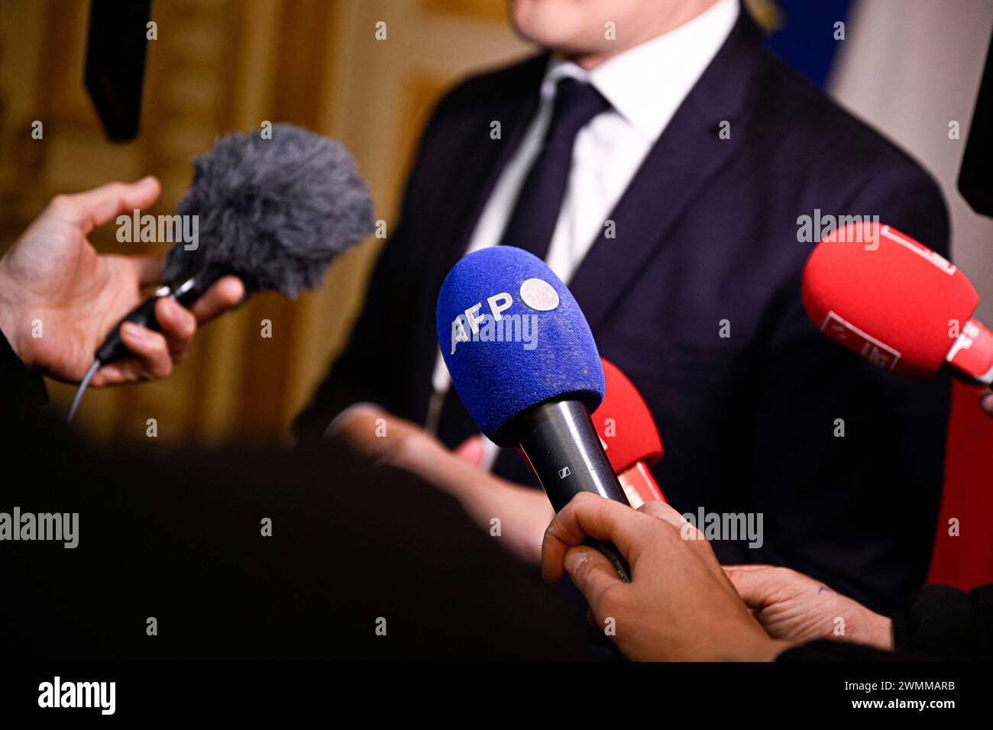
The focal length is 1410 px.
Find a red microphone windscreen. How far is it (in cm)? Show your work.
Pixel: (887, 298)
Edge pixels: (811, 254), (954, 336)
Span in pixels = √((954 - 811)² + (336 - 254)²) = 165 px
Physical span ≈ 10.5 cm
Distance = focal length × physical span / span in pixels = 1410 × 10.5 / 165 = 89.7 cm
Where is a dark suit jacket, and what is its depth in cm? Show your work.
Pixel: (684, 300)
Edge pixels: (426, 131), (937, 464)
Span in pixels = √((937 - 426)² + (464 - 131)²) = 610 px
Physical span ≈ 46.3 cm
Distance = focal length × physical span / span in pixels = 1410 × 46.3 / 610 = 107.0 cm
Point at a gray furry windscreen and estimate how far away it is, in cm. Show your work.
Pixel: (272, 210)
Edge pixels: (169, 251), (363, 182)
Span in pixels = √((363 - 169)² + (251 - 182)²) = 206 px
Physical span ≈ 15.0 cm
Distance = focal length × physical span / span in pixels = 1410 × 15.0 / 206 = 102.7 cm
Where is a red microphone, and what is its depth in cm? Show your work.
Pixel: (629, 437)
Edge pixels: (603, 357), (645, 501)
Span in pixels = √((645 - 603)² + (501 - 357)²) = 150 px
Physical span ≈ 9.6 cm
Distance = focal length × physical span / span in pixels = 1410 × 9.6 / 150 = 90.2 cm
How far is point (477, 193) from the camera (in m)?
1.226
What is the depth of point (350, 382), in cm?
130.5
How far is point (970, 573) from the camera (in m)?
1.043
